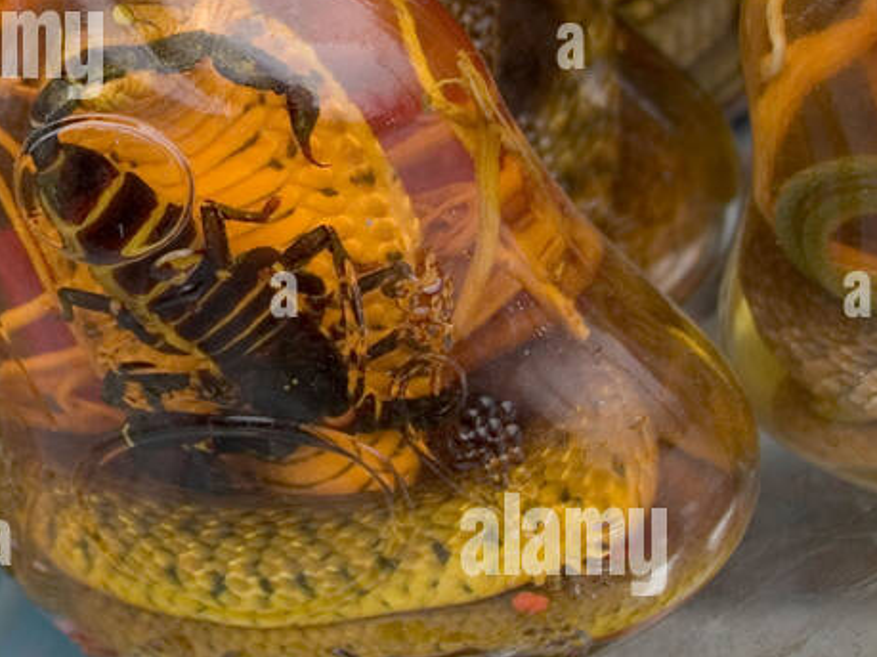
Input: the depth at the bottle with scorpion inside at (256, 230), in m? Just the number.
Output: 0.500
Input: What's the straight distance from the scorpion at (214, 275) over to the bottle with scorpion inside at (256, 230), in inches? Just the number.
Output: 0.4
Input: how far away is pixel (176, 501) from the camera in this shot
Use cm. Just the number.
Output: 53.2
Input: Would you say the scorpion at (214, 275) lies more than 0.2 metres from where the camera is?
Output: yes
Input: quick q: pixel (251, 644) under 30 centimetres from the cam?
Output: no
